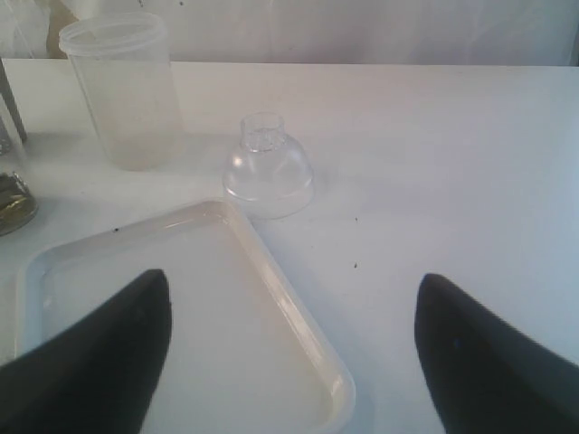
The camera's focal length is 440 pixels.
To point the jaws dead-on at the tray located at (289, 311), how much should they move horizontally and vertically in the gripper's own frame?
right by 0.1 cm, down by 10.7 cm
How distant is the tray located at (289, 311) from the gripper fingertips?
19.4 cm
